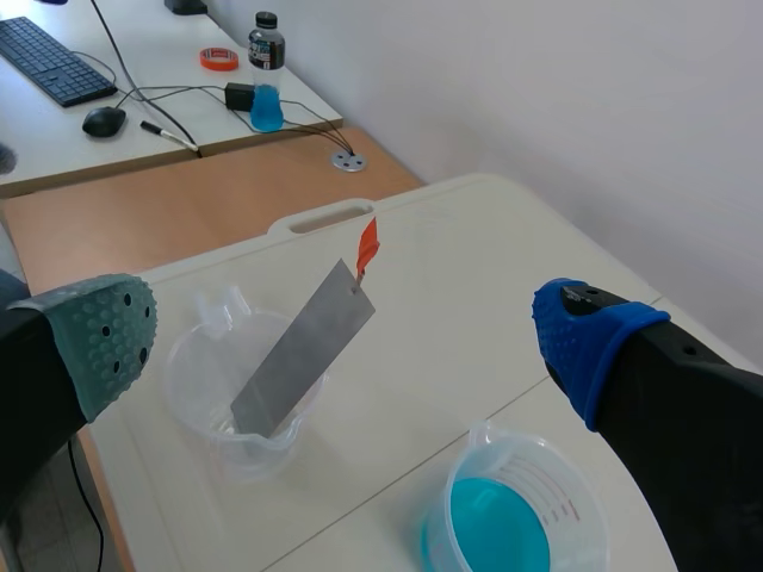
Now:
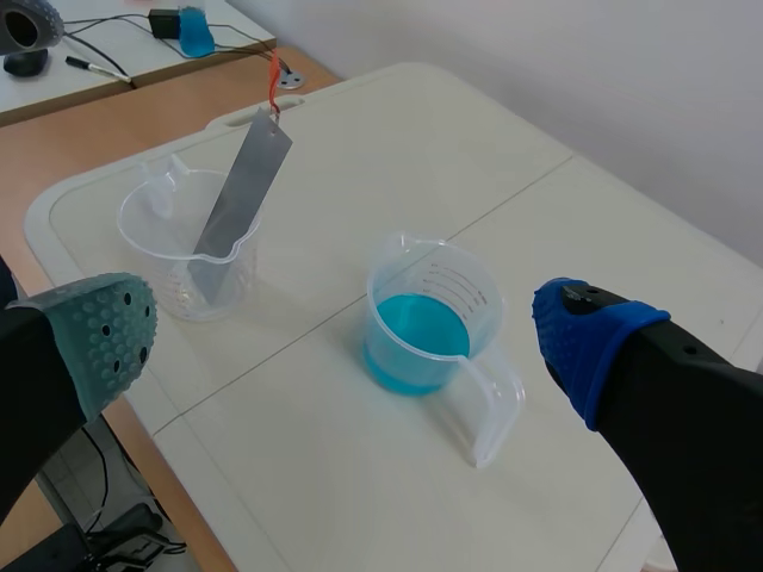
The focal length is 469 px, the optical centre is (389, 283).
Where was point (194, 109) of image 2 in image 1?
[256, 183]
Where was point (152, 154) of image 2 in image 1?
[210, 258]
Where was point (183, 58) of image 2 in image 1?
[251, 132]
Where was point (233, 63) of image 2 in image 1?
[298, 140]
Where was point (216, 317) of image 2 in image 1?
[256, 474]
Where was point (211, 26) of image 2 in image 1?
[282, 102]
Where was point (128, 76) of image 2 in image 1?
[195, 145]
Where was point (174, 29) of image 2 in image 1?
[247, 102]
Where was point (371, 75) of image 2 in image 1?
[444, 184]
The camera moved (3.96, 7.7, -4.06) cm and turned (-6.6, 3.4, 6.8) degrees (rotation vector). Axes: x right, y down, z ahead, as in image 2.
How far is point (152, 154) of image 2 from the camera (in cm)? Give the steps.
Match in image 1: (210, 258)
Lens distortion: small
With the camera's turn undone = (210, 258) rotated by (6.6, -3.4, -6.8) degrees = (170, 226)
Shift in y = 226 − 154 = 72 px
Pixels from centre = 226 − 283 = -57 px
Depth = (focal length × move down − pixels from centre × move ahead) / shift = (469 × 7.7 − (-57) × (-4.06)) / 72 = (3611.3 − 231.42) / 72 = 3379.88 / 72 = 46.9 cm
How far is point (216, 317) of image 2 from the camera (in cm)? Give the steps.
Match in image 1: (256, 474)
Lens distortion: small
With the camera's turn undone = (256, 474) rotated by (6.6, -3.4, -6.8) degrees = (252, 432)
Shift in y = 432 − 317 = 115 px
Pixels from centre = 432 − 283 = 149 px
Depth = (focal length × move down − pixels from centre × move ahead) / shift = (469 × 7.7 − 149 × (-4.06)) / 115 = (3611.3 − (-604.94)) / 115 = 4216.24 / 115 = 36.7 cm
